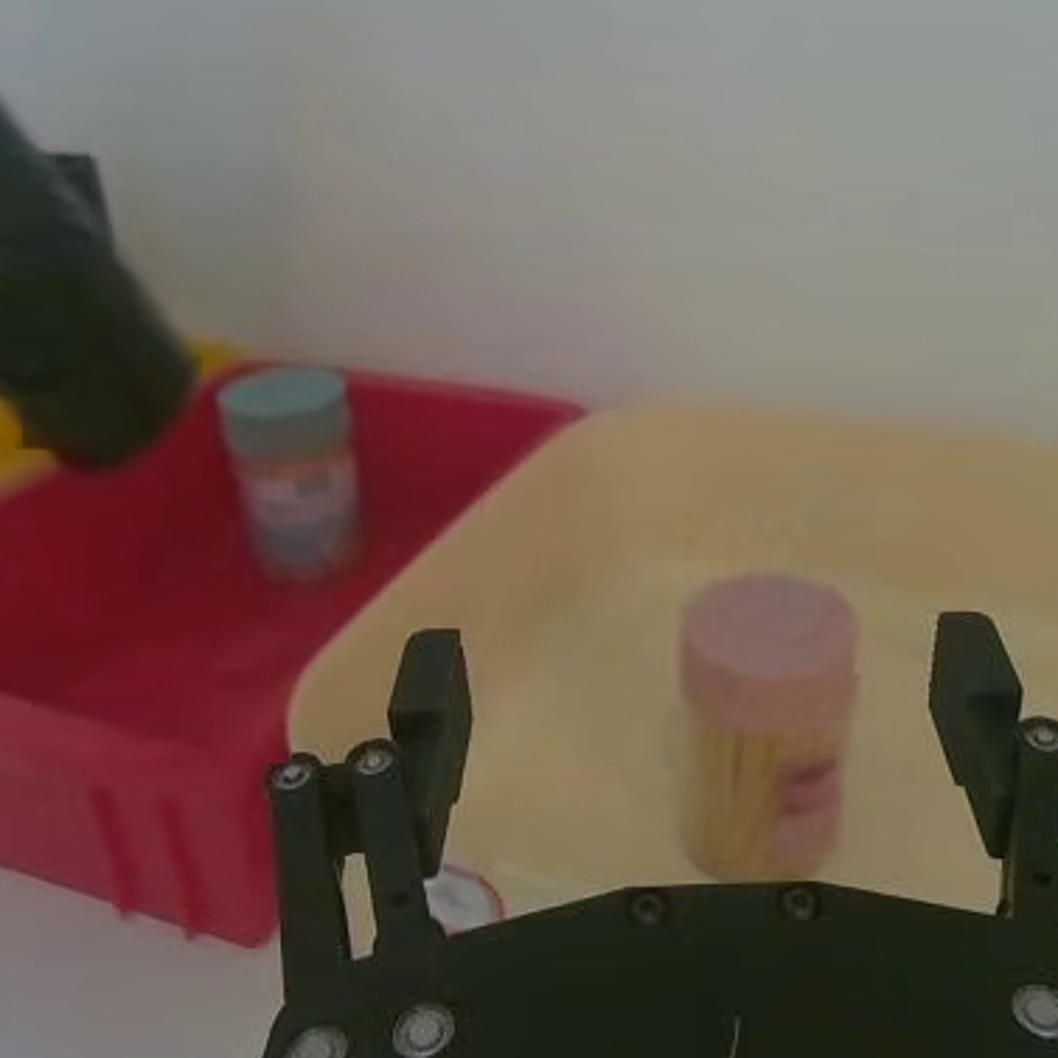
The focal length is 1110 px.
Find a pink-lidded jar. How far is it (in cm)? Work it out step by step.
Position in the image: (767, 638)
Edge pixels: (688, 728), (846, 728)
Span in the image = 846 - 688 = 158 px
Actual span ~ 4.3 cm
Distance from the camera = focal length * actual span / span in the image = 1110 * 4.3 / 158 = 30.2 cm
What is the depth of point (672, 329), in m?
0.46
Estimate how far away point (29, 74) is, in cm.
51.4
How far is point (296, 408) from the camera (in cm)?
43.5
